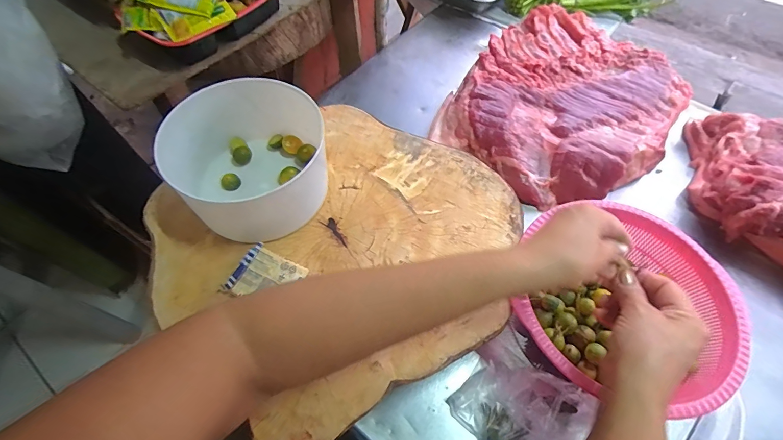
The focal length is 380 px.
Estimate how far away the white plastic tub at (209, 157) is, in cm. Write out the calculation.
Endpoints: (153, 159), (326, 159)
Physical span: about 19.6 cm
Span in the image = 326 - 153 = 173 px
Depth = focal length * physical span / span in the image = 380 * 19.6 / 173 = 43.1 cm
